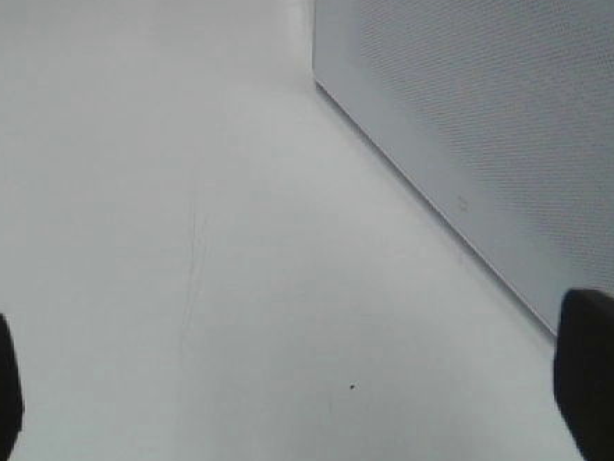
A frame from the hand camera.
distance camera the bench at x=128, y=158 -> 0.493 metres.
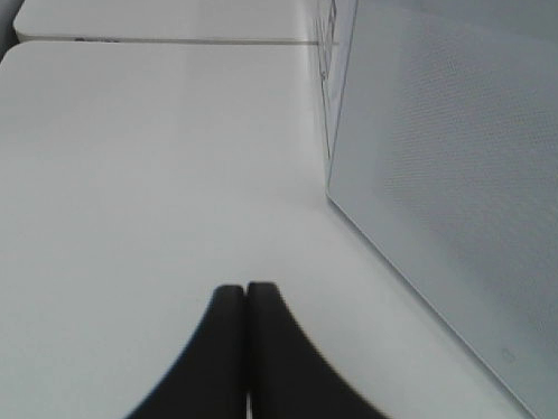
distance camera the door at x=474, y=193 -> 0.316 metres.
